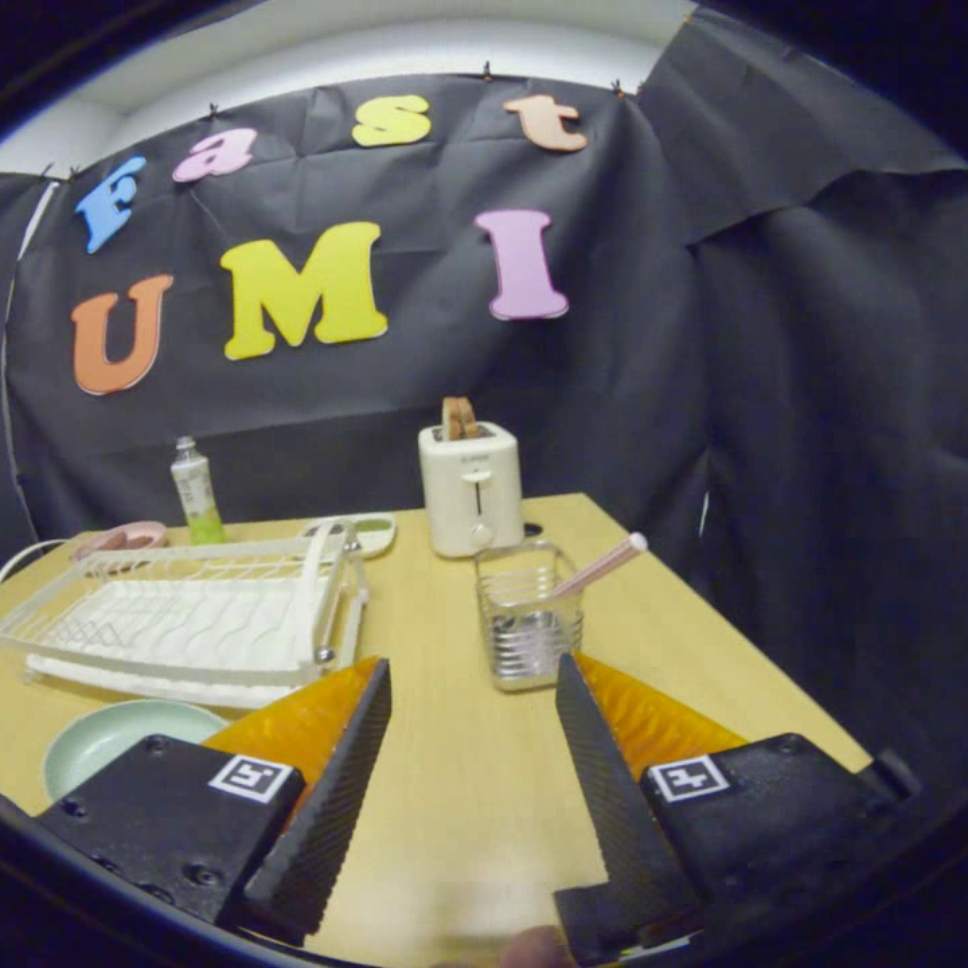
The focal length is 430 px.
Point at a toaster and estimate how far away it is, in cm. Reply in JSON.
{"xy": [471, 468], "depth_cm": 52.5}
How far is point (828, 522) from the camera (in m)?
0.558
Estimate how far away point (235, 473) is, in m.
0.790
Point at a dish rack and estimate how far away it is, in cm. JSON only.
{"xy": [172, 623], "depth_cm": 36.9}
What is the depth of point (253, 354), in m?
0.730
